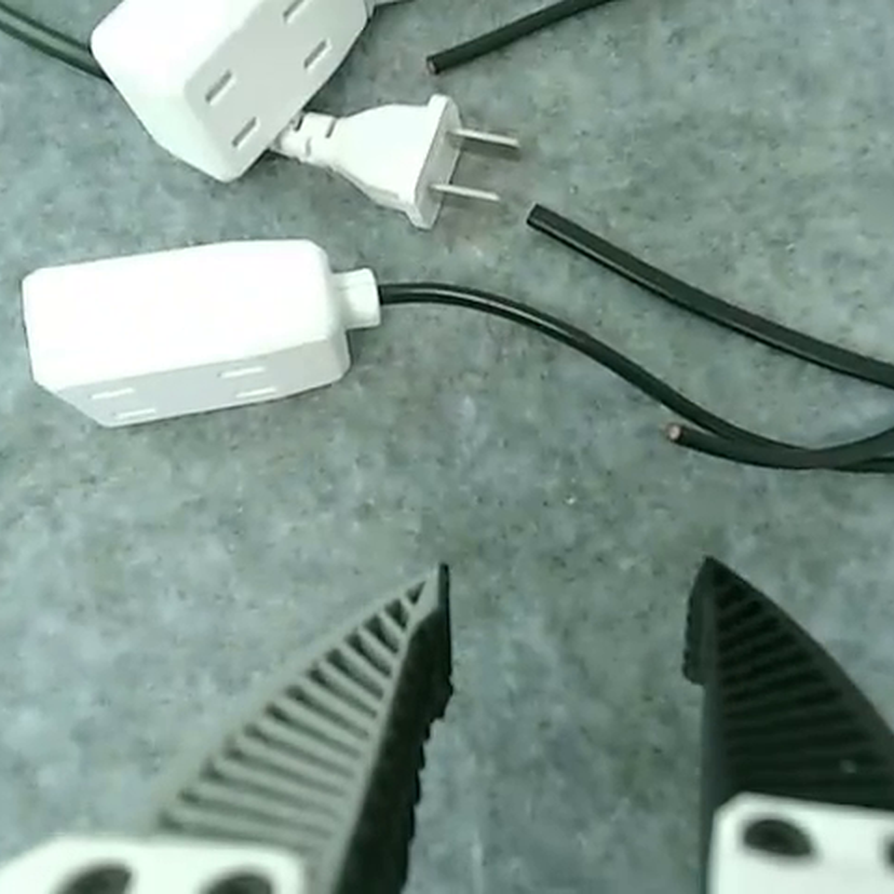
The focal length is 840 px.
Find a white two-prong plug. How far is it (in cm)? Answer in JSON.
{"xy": [395, 149], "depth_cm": 16.8}
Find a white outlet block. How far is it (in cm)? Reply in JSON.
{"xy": [213, 73], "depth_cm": 15.2}
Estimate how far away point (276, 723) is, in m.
0.092
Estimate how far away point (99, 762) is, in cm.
15.1
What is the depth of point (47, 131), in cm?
18.1
